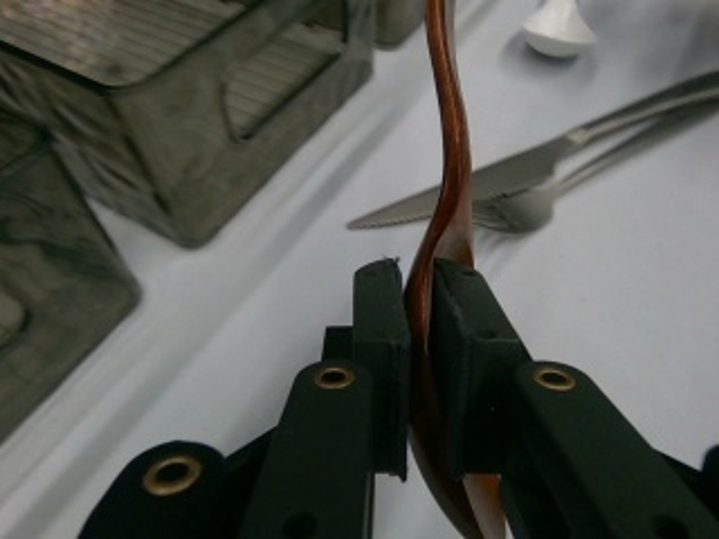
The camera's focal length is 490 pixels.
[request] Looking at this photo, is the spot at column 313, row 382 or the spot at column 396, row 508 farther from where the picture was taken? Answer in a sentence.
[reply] The farther one is the spot at column 396, row 508.
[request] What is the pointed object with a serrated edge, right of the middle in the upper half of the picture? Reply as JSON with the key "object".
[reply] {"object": "knife"}
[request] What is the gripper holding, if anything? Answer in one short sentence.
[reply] The gripper is holding a brown utensil that looks wooden.
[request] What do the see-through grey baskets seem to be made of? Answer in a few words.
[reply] Tinted clear plastic
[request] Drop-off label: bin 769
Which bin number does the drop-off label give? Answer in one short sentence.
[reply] The drop-off label gives bin 769.
